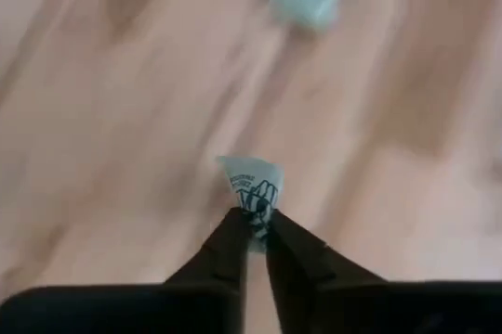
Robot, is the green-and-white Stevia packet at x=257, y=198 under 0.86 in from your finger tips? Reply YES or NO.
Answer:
YES.
